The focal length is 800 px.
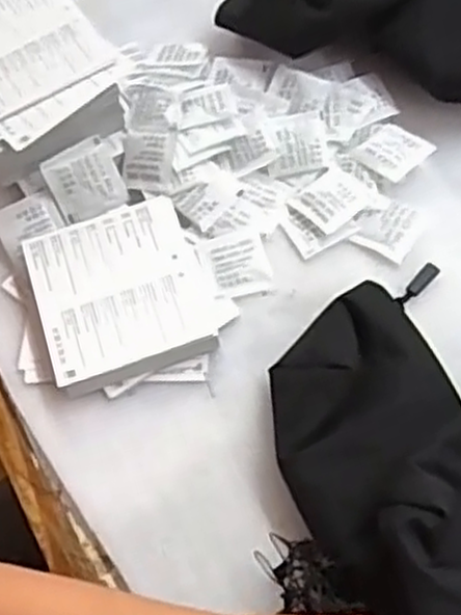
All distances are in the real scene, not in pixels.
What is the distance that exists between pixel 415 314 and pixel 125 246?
0.585 ft

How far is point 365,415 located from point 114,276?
0.564ft

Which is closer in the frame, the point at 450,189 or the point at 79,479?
the point at 79,479

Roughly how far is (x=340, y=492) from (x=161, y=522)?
9.9 centimetres

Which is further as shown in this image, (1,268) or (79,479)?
(1,268)

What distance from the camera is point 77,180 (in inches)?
19.79

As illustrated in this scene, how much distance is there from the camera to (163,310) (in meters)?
0.46

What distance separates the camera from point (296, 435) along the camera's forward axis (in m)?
0.41

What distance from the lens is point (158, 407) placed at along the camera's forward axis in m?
0.45

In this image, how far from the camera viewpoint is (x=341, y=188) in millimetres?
502

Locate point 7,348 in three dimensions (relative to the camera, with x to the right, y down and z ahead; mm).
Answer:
(-131, 24, 480)

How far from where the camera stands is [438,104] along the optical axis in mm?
521

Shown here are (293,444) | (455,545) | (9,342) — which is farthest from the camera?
(9,342)

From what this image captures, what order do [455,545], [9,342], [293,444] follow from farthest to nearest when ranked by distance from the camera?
1. [9,342]
2. [293,444]
3. [455,545]

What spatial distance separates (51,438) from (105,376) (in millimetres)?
47

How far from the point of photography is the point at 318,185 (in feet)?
1.66

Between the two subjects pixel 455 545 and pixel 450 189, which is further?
pixel 450 189

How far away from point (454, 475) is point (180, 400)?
16.2 cm

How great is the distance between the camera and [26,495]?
0.45 m

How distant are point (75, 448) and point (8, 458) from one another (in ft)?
0.14

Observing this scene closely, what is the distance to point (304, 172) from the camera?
0.51 meters

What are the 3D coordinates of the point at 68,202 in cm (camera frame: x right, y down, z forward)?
(-10.1, -6.6, 50.7)

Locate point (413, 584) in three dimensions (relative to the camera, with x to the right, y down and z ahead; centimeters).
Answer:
(7.9, 11.9, 33.7)
